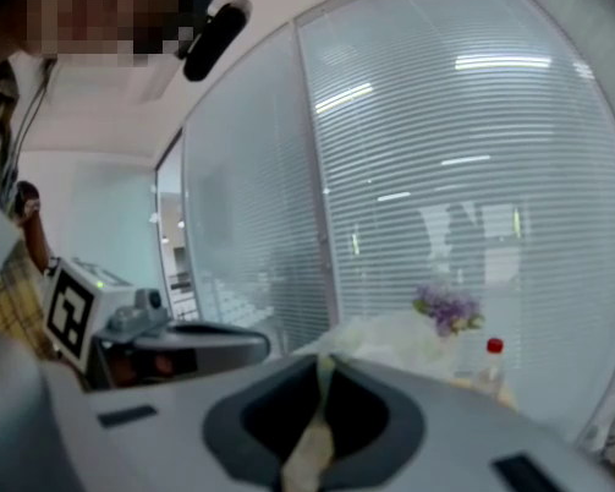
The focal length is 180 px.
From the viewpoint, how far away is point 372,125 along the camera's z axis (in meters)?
0.515

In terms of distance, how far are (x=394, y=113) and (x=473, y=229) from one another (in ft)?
1.338

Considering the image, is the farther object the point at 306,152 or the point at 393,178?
the point at 306,152

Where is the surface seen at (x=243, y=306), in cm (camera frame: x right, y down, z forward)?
(-32.9, 30.5, 88.7)

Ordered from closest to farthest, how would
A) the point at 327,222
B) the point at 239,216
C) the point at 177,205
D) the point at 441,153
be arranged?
the point at 441,153 < the point at 327,222 < the point at 239,216 < the point at 177,205

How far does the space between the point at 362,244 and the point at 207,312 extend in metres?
1.106

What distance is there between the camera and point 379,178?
0.514 metres

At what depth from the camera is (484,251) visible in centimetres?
35.9

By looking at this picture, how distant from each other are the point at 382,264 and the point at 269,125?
28.59 inches

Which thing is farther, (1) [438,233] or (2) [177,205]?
(2) [177,205]

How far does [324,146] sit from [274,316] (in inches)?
27.94

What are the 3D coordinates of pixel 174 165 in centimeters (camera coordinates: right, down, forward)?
(-134.5, -83.7, 160.4)

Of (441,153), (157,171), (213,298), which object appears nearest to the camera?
(441,153)

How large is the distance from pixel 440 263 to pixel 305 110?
707mm

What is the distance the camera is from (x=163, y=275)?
1644mm

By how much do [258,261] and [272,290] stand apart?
143mm

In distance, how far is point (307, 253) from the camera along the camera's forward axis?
0.664 m

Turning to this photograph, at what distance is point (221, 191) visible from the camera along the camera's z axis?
92.0cm

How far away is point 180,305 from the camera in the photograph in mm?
2082

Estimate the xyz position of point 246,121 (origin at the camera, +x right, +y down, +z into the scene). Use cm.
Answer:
(-29.9, -61.0, 80.9)

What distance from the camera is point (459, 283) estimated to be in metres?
0.398

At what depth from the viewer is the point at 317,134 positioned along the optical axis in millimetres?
619
